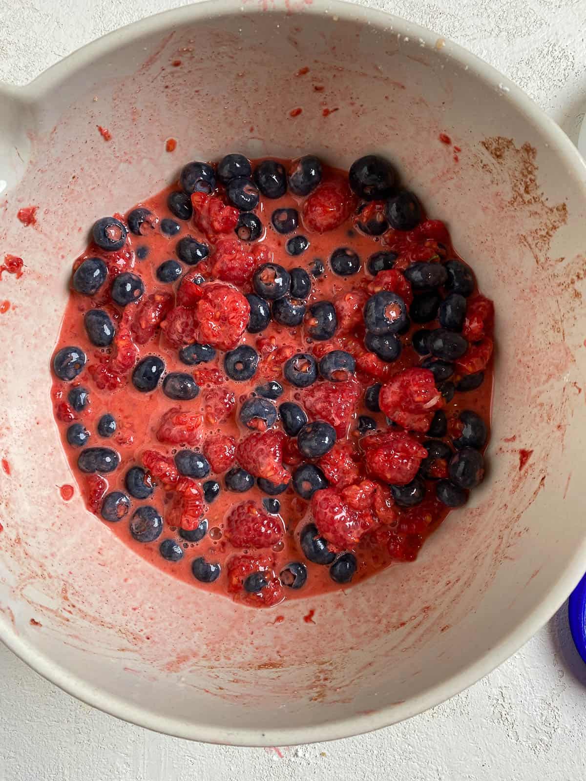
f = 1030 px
distance from the crushed raspberry near 252,526 to the berry mixture near 273,376 is roughly 6cm
As far as I can tell, the crushed raspberry near 252,526 is 41cm from the camera.
The berry mixture lies at roughly 42cm from the camera.
The estimated depth of the raspberry near 393,456 from the camera is 40cm.
The surface at 320,45 sits 38cm from the camera.
